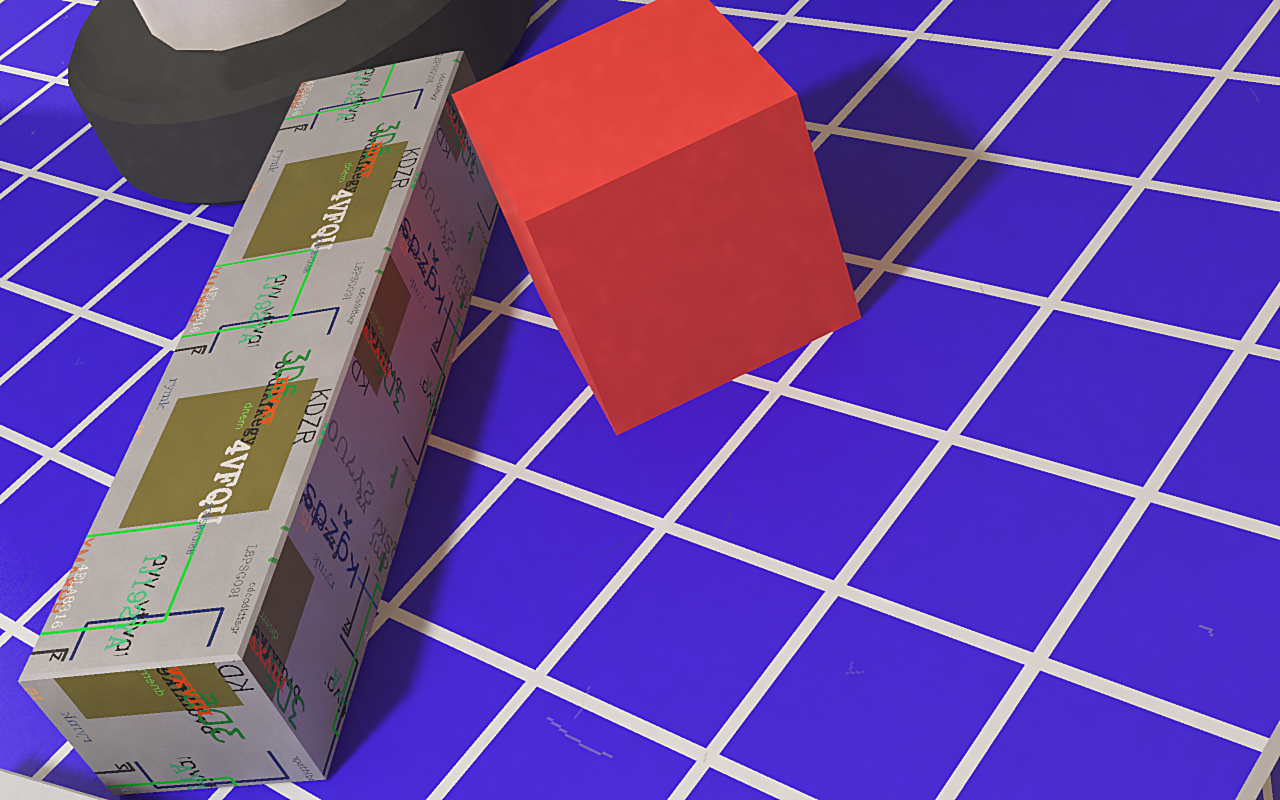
Operator: camera to point column 295, row 91 longer than camera to the box at pixel column 277, row 451?
Robot: yep
Operator: How much is the distance from the block at pixel column 663, row 204 to the box at pixel column 277, row 451? (in millimetres) Tell me briefly.
Robot: About 89 millimeters apart.
Operator: What's the distance from my viewpoint to point column 209, row 373? (in millimetres) Tell me briefly.
Robot: Roughly 369 millimeters from the viewpoint.
